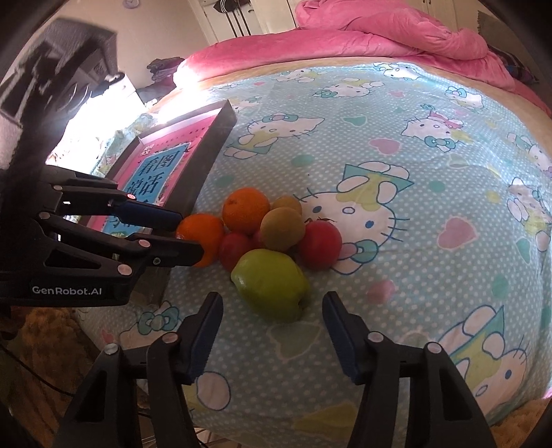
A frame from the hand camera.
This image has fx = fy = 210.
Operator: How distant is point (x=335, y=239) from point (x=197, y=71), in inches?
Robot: 34.4 inches
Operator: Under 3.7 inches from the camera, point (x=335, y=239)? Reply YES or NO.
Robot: NO
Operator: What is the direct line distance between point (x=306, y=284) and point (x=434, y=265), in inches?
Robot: 3.4 inches
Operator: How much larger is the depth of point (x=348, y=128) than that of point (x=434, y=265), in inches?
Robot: 4.0 inches
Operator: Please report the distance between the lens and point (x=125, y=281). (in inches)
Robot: 2.7 inches
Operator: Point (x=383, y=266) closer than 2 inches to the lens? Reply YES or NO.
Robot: NO
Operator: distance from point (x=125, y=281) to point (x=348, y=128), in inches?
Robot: 9.9 inches
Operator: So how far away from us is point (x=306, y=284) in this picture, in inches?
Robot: 4.6 inches
